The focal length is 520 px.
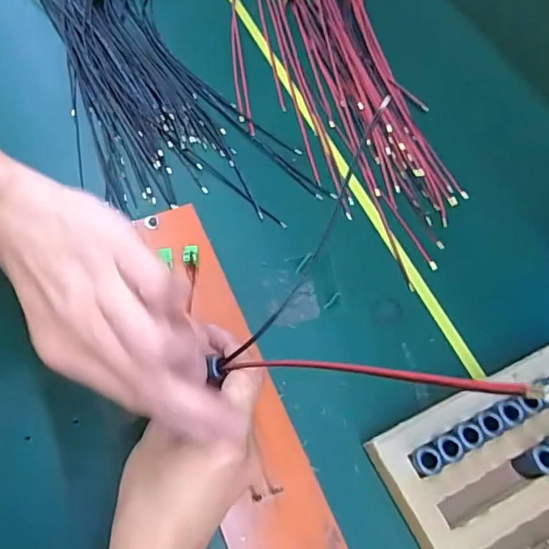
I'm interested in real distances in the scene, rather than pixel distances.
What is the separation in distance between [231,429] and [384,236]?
260mm

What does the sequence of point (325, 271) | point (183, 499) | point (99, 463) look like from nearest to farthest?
1. point (183, 499)
2. point (99, 463)
3. point (325, 271)

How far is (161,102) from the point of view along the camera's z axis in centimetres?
48.6

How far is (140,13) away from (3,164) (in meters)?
0.350

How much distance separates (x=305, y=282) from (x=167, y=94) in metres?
0.230

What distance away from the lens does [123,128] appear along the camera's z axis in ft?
1.545

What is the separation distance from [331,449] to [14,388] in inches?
9.28

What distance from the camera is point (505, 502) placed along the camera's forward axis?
388mm

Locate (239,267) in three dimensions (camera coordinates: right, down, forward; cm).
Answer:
(-3.5, -0.9, 44.7)

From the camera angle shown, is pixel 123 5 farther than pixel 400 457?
Yes

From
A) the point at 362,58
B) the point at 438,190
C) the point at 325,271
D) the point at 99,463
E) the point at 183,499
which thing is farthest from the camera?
the point at 362,58

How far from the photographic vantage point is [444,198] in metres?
0.504

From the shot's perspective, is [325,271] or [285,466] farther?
[325,271]

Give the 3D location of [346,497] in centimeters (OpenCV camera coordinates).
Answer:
(4.2, 14.8, 39.4)

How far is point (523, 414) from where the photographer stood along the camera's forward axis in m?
0.403

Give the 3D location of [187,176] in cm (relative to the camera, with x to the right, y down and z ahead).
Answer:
(-8.4, -9.3, 46.6)

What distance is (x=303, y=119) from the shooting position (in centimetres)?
51.8

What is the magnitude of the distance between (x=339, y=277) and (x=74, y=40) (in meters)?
0.360

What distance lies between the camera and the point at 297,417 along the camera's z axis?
40.9 cm

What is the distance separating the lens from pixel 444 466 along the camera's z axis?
0.384 meters

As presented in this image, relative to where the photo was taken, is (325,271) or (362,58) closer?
(325,271)

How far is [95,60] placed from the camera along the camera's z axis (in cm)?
48.9

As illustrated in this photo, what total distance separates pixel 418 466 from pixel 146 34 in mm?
469
